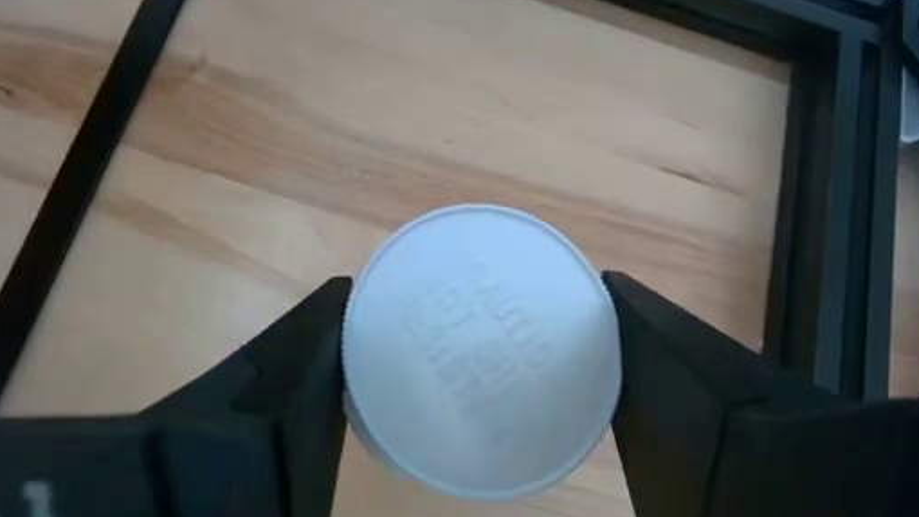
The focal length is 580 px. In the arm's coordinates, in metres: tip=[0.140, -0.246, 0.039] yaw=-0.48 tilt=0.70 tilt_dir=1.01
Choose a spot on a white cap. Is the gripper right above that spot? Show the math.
White cap: at (483, 364)
Where the gripper would land: (461, 302)
Error right in the image ≈ -0.001 m
Error up in the image ≈ -0.013 m
Image right, in the arm's axes = (cos(yaw), sin(yaw)) = (cos(-0.48), sin(-0.48)) = (0.887, -0.462)
Image up, in the arm's axes = (-sin(yaw), cos(yaw)) = (0.462, 0.887)
Move = error right * image right + error up * image up = -0.001 * (0.887, -0.462) + (-0.013) * (0.462, 0.887) = (-0.007, -0.011) m
Goal = tip + move = (0.140, -0.246) + (-0.007, -0.011) = (0.133, -0.257) m
Length of the move = sqrt((-0.007)^2 + (-0.011)^2) = 0.013 m
Lined up (within 0.02 m)? 0.013 < 0.02, so yes
